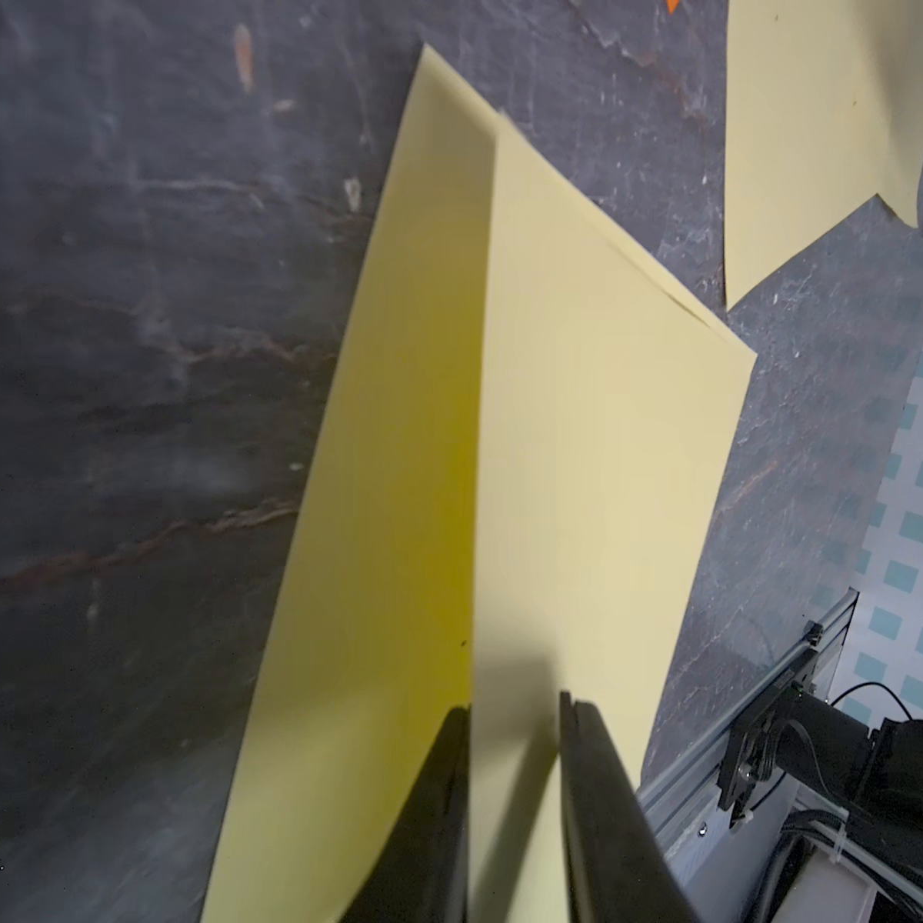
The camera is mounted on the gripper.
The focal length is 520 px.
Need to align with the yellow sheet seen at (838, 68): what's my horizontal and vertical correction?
The alignment correction needed for the yellow sheet seen at (838, 68) in the end effector's frame is 13.6 cm to the right and 12.3 cm up.
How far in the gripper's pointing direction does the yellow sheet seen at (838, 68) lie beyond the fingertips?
For the fingertips to be even with the yellow sheet seen at (838, 68), the arm must advance 19.8 cm.
